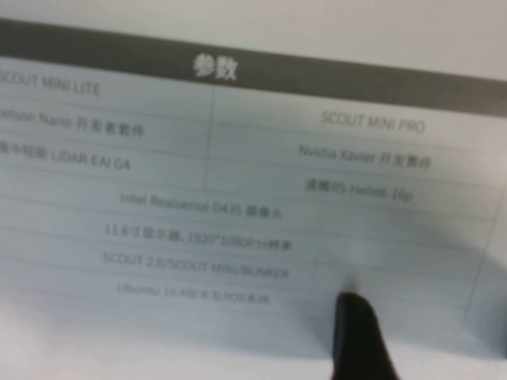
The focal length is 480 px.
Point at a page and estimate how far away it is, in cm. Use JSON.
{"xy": [198, 193], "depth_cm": 10.6}
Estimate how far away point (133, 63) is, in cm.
9.7
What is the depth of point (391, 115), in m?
0.10
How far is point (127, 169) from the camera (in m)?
0.10
